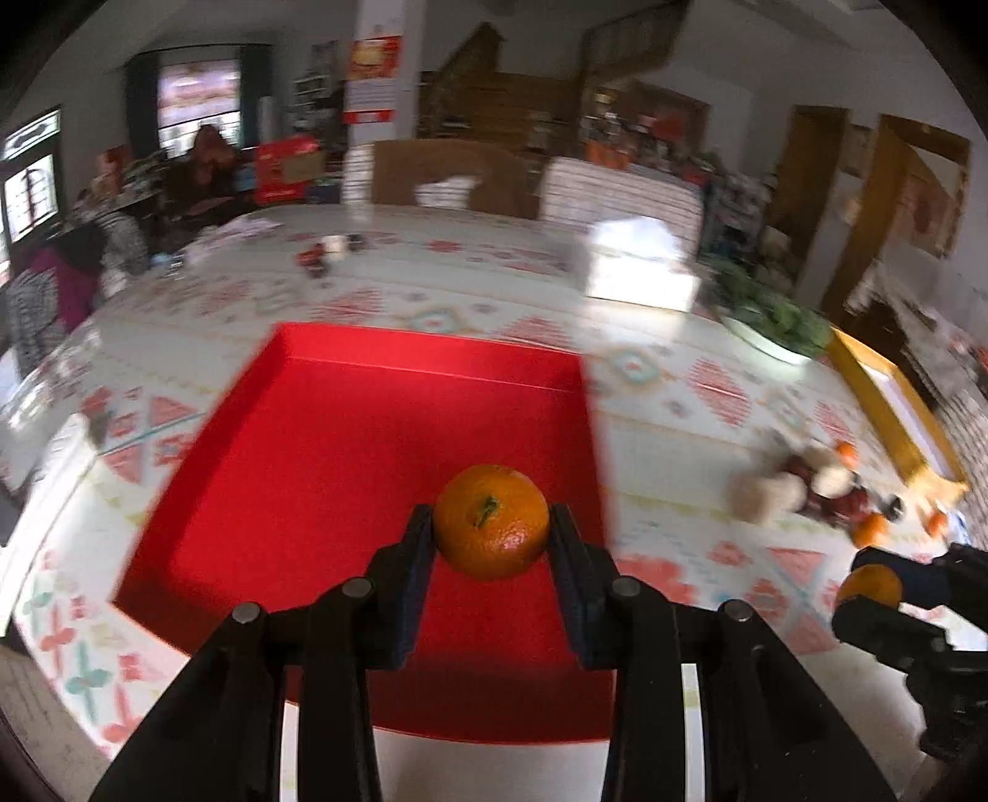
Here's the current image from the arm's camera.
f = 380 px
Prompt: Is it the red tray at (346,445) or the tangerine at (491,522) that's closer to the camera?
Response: the tangerine

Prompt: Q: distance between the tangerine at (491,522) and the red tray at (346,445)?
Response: 14.6 cm

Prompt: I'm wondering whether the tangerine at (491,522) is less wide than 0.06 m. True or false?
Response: true

